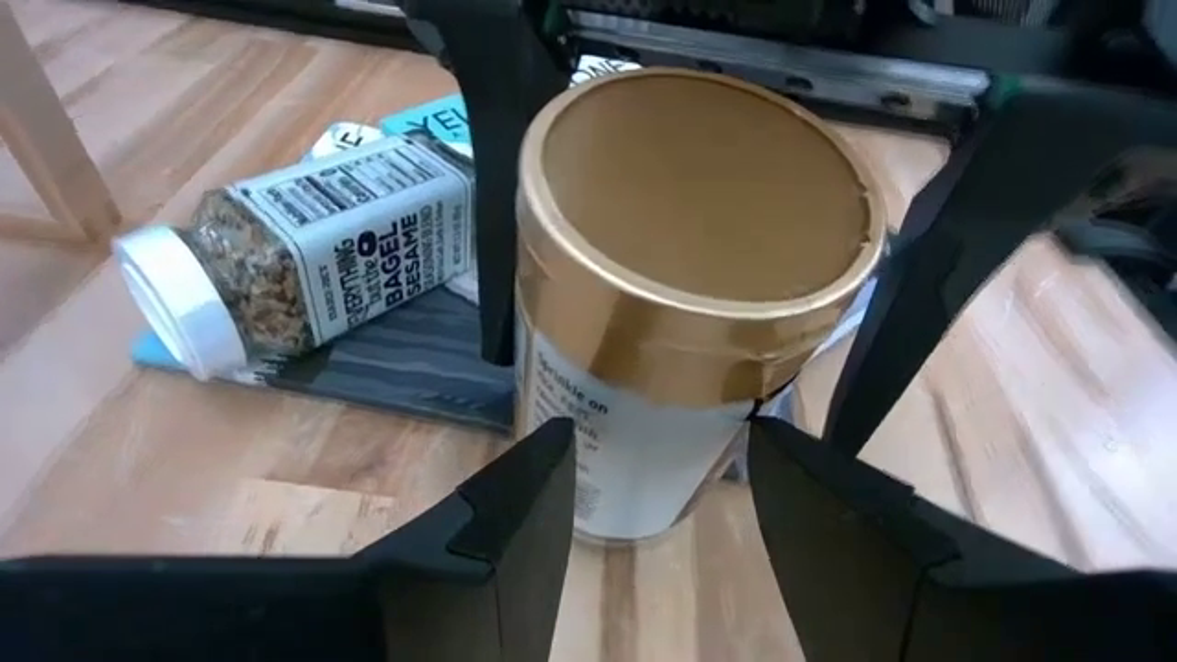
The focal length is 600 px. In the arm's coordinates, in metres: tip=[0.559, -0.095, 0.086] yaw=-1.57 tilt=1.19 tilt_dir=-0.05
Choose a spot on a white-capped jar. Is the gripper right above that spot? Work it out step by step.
White-capped jar: at (293, 239)
Going straight down, the gripper lands at: (648, 441)
Error right in the image ≈ -0.094 m
Error up in the image ≈ 0.075 m
Image right, in the arm's axes = (cos(yaw), sin(yaw)) = (cos(-1.57), sin(-1.57)) = (0.001, -1.000)
Image up, in the arm's axes = (-sin(yaw), cos(yaw)) = (1.000, 0.001)
Move = error right * image right + error up * image up = -0.094 * (0.001, -1.000) + 0.075 * (1.000, 0.001) = (0.075, 0.094) m
New position = tip + move = (0.559, -0.095) + (0.075, 0.094) = (0.634, -0.001) m
Distance to move = sqrt(0.075^2 + 0.094^2) = 0.120 m
Lined up (within 0.02 m)? 0.120 >= 0.02, so no
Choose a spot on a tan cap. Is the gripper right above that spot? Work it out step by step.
Tan cap: at (699, 203)
Going straight down, the gripper lands at: (648, 441)
Error right in the image ≈ 0.008 m
Error up in the image ≈ 0.039 m
Image right, in the arm's axes = (cos(yaw), sin(yaw)) = (cos(-1.57), sin(-1.57)) = (0.001, -1.000)
Image up, in the arm's axes = (-sin(yaw), cos(yaw)) = (1.000, 0.001)
Move = error right * image right + error up * image up = 0.008 * (0.001, -1.000) + 0.039 * (1.000, 0.001) = (0.039, -0.008) m
New position = tip + move = (0.559, -0.095) + (0.039, -0.008) = (0.598, -0.103) m
Distance to move = sqrt(0.039^2 + (-0.008)^2) = 0.040 m
Lined up (within 0.02 m)? 0.040 >= 0.02, so no
